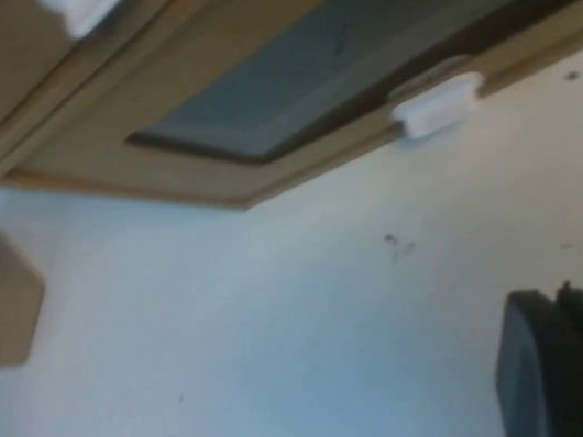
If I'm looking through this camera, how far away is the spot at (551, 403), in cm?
Its depth is about 8.1 centimeters.

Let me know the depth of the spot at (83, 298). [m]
0.543 meters from the camera.

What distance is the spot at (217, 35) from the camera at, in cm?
The spot at (217, 35) sits about 20.0 centimeters away.

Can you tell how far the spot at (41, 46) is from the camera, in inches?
The camera is 7.8 inches from the spot at (41, 46).

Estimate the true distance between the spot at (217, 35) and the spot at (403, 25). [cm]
Close to 6.1 centimeters.

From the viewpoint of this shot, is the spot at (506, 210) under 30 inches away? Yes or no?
yes

